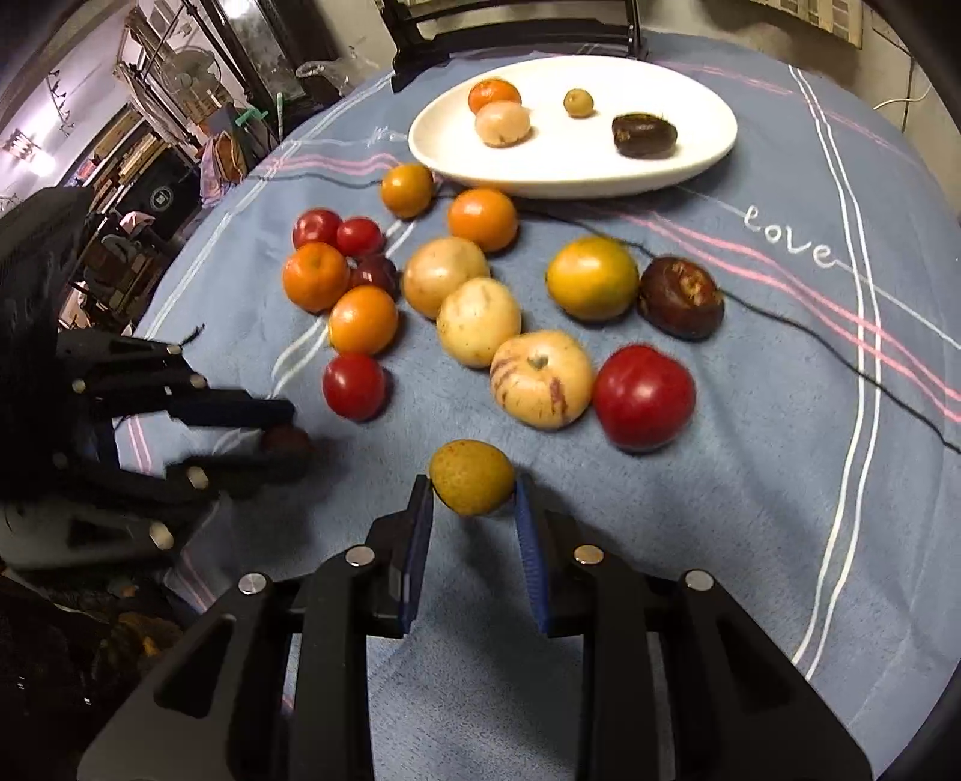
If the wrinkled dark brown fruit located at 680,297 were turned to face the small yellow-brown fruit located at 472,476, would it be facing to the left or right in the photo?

Left

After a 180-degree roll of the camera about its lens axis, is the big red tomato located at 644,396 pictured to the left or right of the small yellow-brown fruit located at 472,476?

Left

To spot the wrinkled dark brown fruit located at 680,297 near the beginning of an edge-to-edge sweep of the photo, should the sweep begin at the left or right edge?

Right

